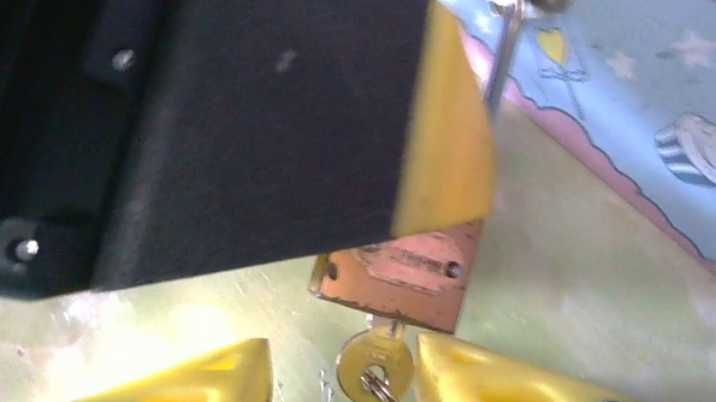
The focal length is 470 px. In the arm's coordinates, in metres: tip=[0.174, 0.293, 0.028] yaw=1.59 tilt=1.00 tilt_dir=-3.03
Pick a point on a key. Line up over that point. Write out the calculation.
Key: at (373, 366)
Going straight down, the gripper lands at: (343, 358)
Offset right in the image ≈ 0.006 m
Offset up in the image ≈ -0.001 m
Image right, in the arm's axes = (cos(yaw), sin(yaw)) = (cos(1.59), sin(1.59)) = (-0.019, 1.000)
Image up, in the arm's axes = (-sin(yaw), cos(yaw)) = (-1.000, -0.019)
Move = offset right · image right + offset up · image up = 0.006 · (-0.019, 1.000) + (-0.001) · (-1.000, -0.019) = (0.001, 0.006) m
New position = tip + move = (0.174, 0.293) + (0.001, 0.006) = (0.175, 0.299) m
Length of the move = √(0.001² + 0.006²) = 0.006 m
Lined up to begin with (within 0.02 m)? 0.006 < 0.02, so yes
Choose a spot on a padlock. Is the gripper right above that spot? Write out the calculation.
Padlock: at (408, 270)
Going straight down, the gripper lands at: (343, 358)
Offset right in the image ≈ 0.015 m
Offset up in the image ≈ 0.013 m
Image right, in the arm's axes = (cos(yaw), sin(yaw)) = (cos(1.59), sin(1.59)) = (-0.019, 1.000)
Image up, in the arm's axes = (-sin(yaw), cos(yaw)) = (-1.000, -0.019)
Move = offset right · image right + offset up · image up = 0.015 · (-0.019, 1.000) + 0.013 · (-1.000, -0.019) = (-0.013, 0.015) m
New position = tip + move = (0.174, 0.293) + (-0.013, 0.015) = (0.161, 0.308) m
Length of the move = √((-0.013)² + 0.015²) = 0.01985 m
Lined up (within 0.02 m)? 0.01985 < 0.02, so yes
